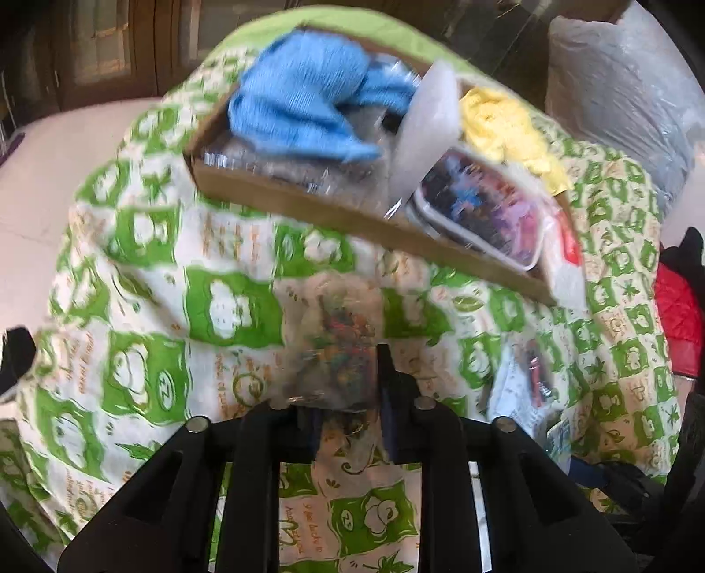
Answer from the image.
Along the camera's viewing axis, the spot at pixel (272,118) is 104 millimeters out.
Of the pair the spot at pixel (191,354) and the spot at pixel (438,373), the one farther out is the spot at pixel (438,373).
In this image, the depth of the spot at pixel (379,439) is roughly 117 millimeters.
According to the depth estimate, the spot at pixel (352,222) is 134 millimeters from the camera.
